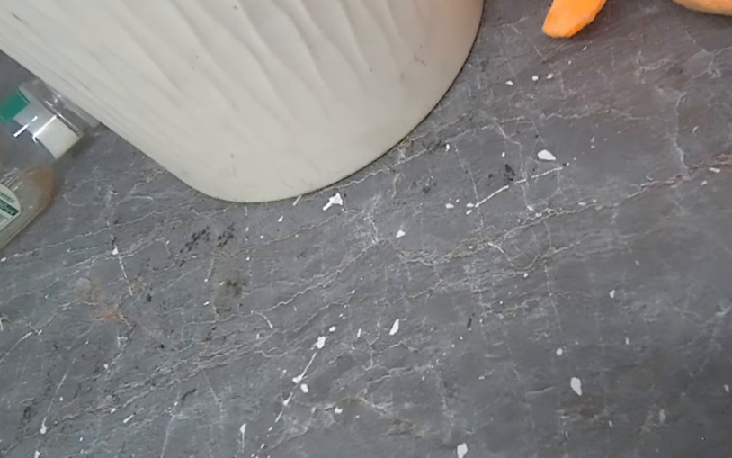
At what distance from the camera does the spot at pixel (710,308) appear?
About 20.7 centimetres.
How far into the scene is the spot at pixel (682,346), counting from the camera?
About 20.5 centimetres.
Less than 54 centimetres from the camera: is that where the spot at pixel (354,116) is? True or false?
True.
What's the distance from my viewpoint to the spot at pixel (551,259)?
About 24.8 centimetres.
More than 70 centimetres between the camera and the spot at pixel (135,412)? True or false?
False.
